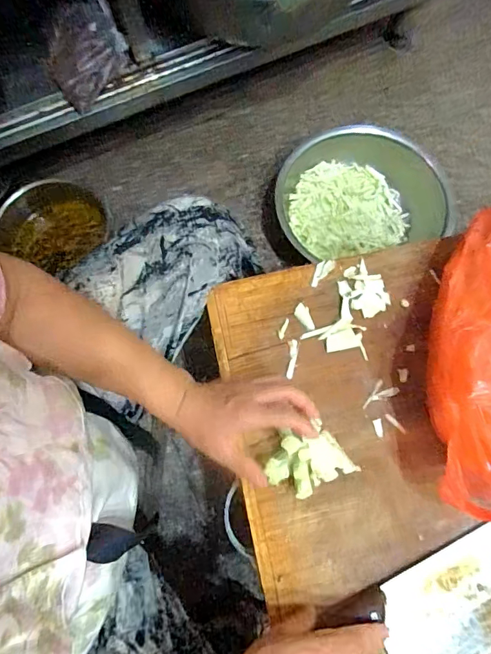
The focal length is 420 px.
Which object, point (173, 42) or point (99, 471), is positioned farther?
point (173, 42)

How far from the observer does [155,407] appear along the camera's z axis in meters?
0.42

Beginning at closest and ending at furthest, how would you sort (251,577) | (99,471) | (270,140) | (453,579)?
(99,471) < (453,579) < (251,577) < (270,140)

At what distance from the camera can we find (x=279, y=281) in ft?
1.79

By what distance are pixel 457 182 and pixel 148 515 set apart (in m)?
1.01

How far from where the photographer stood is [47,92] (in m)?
0.75

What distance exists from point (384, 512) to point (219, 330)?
0.27m

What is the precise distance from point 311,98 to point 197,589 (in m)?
1.11

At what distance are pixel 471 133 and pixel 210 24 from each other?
28.15 inches

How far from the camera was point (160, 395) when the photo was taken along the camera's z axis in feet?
1.39

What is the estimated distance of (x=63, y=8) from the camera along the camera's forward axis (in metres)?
0.69

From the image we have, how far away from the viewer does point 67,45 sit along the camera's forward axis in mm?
720

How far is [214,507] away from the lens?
815mm

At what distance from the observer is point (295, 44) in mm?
859

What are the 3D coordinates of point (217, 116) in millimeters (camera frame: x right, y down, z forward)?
(-71, -539, 1023)

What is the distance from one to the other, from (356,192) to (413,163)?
0.14 meters

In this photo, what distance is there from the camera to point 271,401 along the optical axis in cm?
43.4

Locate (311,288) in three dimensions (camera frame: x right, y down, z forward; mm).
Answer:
(84, -52, 542)

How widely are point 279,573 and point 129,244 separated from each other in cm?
38.8

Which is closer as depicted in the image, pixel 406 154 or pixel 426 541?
pixel 426 541

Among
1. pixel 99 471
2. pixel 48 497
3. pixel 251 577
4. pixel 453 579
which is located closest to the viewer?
pixel 48 497

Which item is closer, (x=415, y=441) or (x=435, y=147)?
(x=415, y=441)

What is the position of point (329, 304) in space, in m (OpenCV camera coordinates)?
(0.105, -0.032, 0.538)
